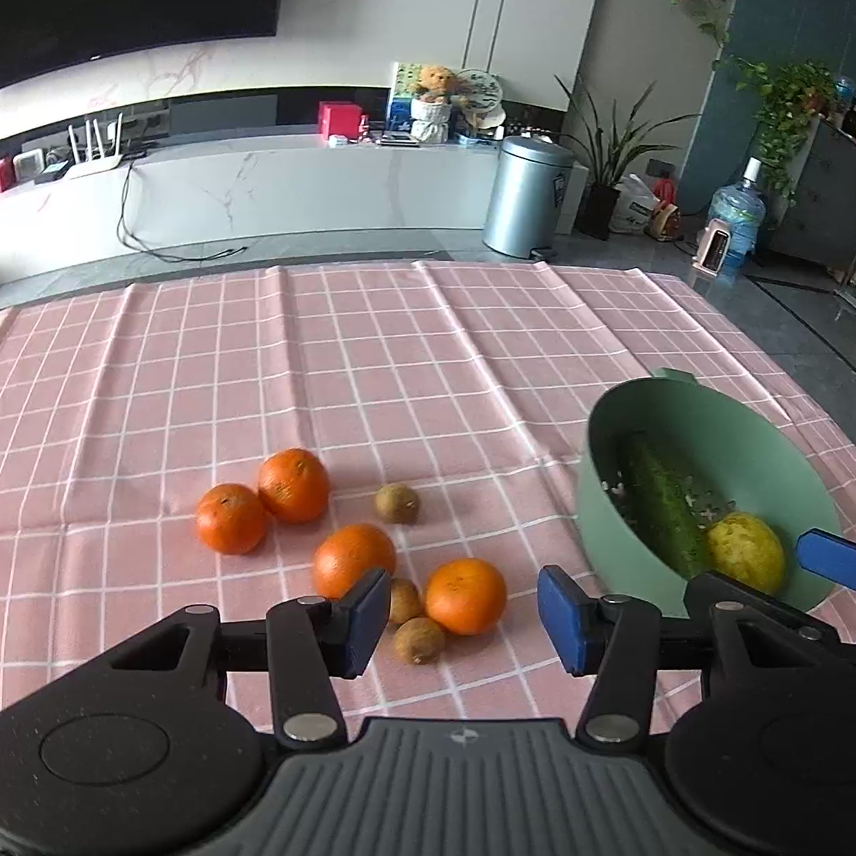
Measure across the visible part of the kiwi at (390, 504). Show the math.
Actual size ≈ 2.9 cm
Edge pixels: (373, 504), (421, 504)
Size in pixels = 421 − 373 = 48 px
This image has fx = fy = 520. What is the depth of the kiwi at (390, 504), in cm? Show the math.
Depth = focal length × actual size ÷ size in pixels = 520 × 2.9 ÷ 48 = 31.4 cm
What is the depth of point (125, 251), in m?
1.321
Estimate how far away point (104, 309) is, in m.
0.442
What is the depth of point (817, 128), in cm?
178.3
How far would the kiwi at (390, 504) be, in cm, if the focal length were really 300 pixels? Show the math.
Depth = focal length × actual size ÷ size in pixels = 300 × 2.9 ÷ 48 = 18.1 cm
